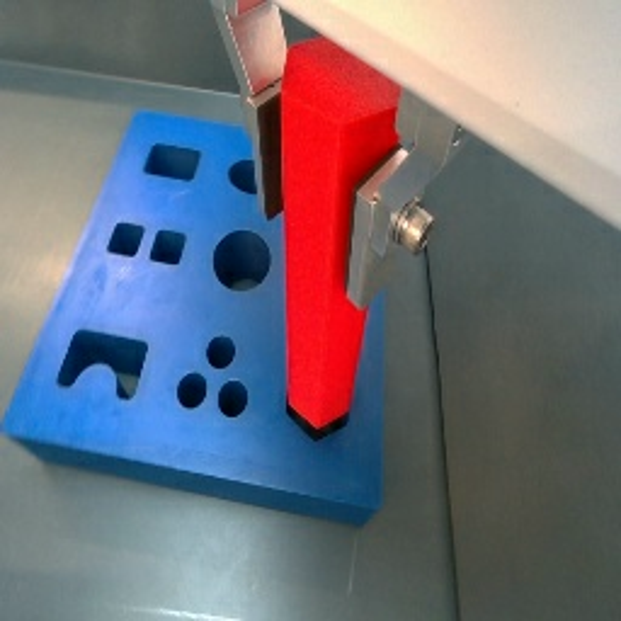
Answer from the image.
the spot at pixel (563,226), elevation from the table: 9 cm
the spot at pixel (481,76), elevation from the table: 24 cm
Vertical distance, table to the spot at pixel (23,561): 0 cm
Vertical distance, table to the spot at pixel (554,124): 24 cm
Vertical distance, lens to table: 28 cm
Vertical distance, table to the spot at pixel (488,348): 4 cm
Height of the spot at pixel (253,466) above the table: 5 cm
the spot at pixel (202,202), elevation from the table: 5 cm
